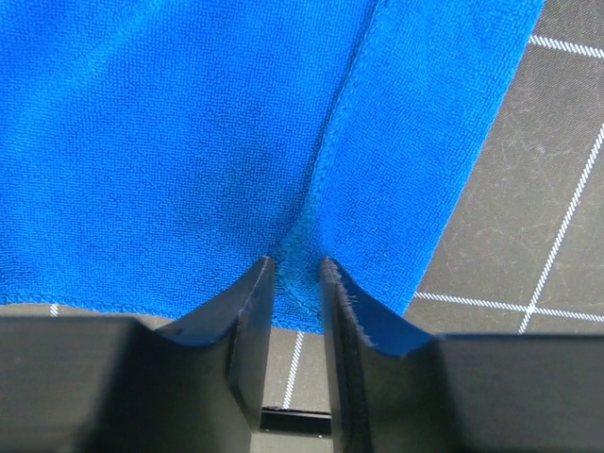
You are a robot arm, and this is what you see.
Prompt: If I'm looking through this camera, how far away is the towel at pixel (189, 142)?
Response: 0.140 m

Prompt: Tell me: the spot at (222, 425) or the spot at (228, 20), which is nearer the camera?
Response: the spot at (222, 425)

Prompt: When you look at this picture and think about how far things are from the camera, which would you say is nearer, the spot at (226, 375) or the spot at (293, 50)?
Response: the spot at (226, 375)

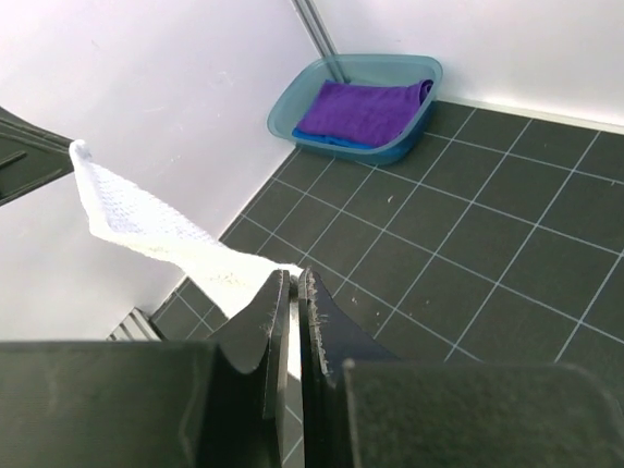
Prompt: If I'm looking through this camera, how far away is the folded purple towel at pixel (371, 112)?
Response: 0.860 m

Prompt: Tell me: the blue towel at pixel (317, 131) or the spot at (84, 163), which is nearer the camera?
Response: the spot at (84, 163)

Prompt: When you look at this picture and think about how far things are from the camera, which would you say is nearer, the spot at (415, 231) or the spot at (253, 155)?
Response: the spot at (415, 231)

